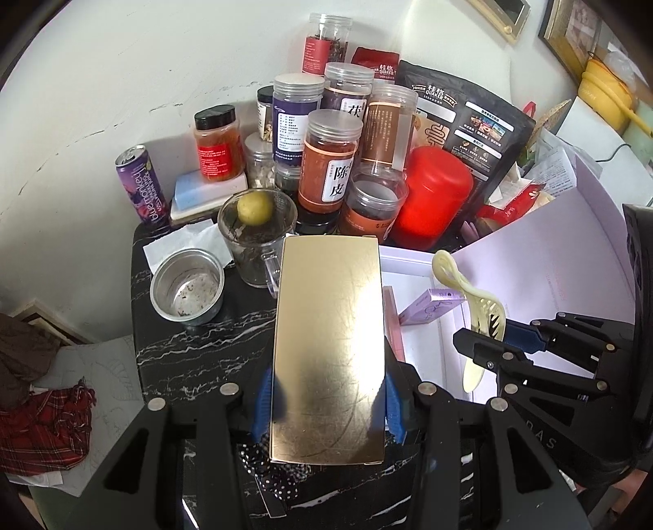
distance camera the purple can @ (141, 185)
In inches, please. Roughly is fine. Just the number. 11
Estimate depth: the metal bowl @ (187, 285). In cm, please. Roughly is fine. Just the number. 31
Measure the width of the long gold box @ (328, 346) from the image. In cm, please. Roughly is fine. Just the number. 4
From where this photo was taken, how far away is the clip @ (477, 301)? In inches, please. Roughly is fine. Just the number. 5
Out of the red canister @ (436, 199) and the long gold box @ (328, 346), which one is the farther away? red canister
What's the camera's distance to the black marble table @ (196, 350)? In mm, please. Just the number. 275
